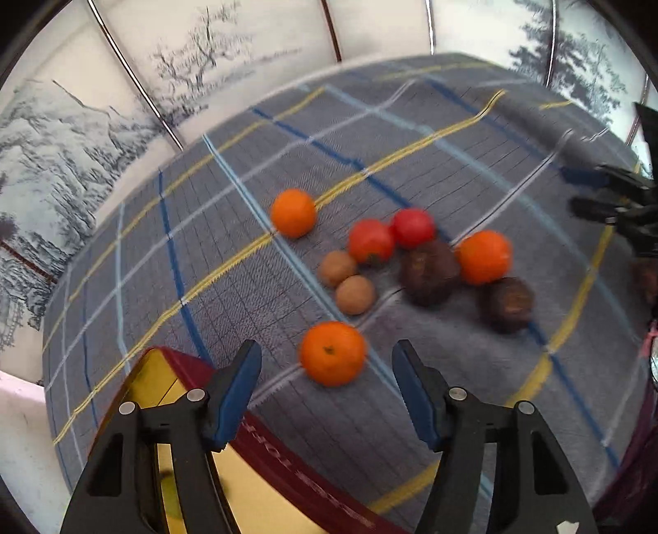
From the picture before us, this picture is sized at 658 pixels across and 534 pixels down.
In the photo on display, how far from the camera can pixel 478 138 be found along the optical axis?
224mm

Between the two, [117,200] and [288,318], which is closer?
[288,318]

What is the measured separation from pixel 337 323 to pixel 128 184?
605 millimetres

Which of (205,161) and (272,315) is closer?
(272,315)

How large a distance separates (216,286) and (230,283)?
14 millimetres

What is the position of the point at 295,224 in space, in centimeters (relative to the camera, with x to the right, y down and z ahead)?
(-2.4, -4.2, 18.9)

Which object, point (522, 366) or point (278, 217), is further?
point (278, 217)

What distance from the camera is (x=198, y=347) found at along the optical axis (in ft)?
0.598

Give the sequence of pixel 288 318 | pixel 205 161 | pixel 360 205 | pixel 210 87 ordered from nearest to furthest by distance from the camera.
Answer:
pixel 288 318 → pixel 360 205 → pixel 205 161 → pixel 210 87

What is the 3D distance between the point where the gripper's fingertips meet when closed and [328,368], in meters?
0.013

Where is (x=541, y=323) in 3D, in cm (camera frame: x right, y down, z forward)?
(15.1, 3.1, 12.9)

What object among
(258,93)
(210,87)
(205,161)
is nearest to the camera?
(205,161)

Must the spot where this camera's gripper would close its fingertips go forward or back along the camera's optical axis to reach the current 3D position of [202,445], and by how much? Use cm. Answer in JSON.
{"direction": "back", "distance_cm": 7.9}

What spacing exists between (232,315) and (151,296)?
0.116 meters

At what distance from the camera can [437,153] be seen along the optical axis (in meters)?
0.222

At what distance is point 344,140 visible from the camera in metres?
0.259

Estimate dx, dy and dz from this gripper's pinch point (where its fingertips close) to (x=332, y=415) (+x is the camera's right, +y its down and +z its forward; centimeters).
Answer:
(0.3, 5.0, 1.0)

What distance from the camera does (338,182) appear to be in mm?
227

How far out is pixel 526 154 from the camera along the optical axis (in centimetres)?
20.1

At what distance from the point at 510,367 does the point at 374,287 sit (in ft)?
0.351

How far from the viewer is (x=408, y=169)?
0.217 m

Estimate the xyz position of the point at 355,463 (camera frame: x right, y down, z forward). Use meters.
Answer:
(0.017, 0.112, 0.123)

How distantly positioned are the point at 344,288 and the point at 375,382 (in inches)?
2.44

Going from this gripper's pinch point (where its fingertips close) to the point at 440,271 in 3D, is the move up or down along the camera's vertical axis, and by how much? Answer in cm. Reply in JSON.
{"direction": "up", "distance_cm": 3.9}

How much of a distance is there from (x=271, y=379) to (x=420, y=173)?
0.710 ft

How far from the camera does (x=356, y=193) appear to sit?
0.708 feet

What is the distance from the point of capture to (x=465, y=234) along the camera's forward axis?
17.4cm
